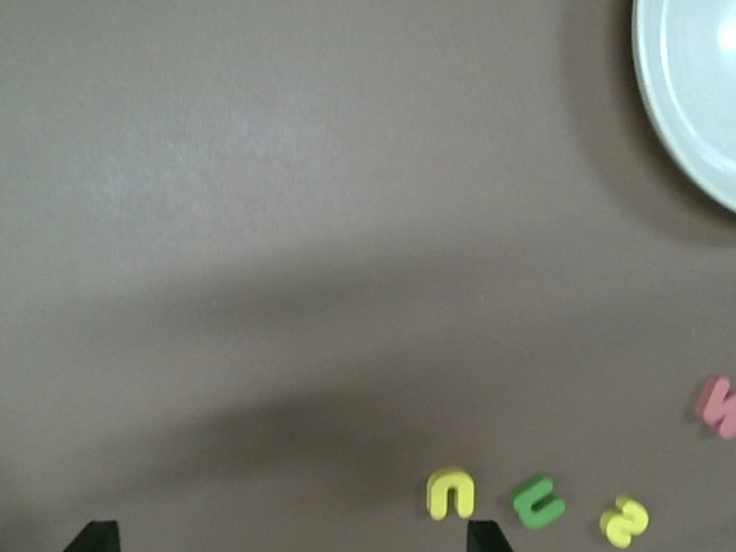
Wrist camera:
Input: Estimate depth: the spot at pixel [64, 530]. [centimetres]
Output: Estimated at 27.0 cm.
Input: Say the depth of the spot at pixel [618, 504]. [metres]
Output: It's roughly 0.323 m from the lens.
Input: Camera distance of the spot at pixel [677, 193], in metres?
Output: The spot at pixel [677, 193] sits about 0.314 m away.
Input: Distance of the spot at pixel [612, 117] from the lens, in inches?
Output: 12.0 in.
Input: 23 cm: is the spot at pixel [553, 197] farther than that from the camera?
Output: yes
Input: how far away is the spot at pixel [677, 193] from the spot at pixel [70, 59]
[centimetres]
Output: Approximately 30.0 cm.
